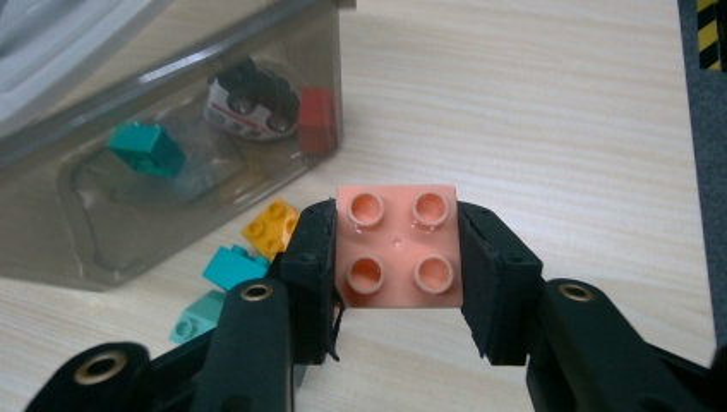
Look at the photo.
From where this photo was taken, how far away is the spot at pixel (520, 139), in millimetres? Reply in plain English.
Measured from the camera, the spot at pixel (520, 139) is 258 millimetres away.
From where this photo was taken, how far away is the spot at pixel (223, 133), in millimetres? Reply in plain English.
Measured from the camera, the spot at pixel (223, 133) is 177 millimetres away.
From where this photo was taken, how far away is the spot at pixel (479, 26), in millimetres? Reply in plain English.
Measured from the camera, the spot at pixel (479, 26) is 311 millimetres away.
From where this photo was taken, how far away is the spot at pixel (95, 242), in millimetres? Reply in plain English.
Measured from the camera, the spot at pixel (95, 242) is 182 millimetres away.
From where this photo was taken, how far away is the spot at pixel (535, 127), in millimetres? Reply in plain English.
Measured from the camera, the spot at pixel (535, 127) is 262 millimetres away.
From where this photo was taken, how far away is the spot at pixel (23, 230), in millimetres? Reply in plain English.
Measured from the camera, the spot at pixel (23, 230) is 149 millimetres away.
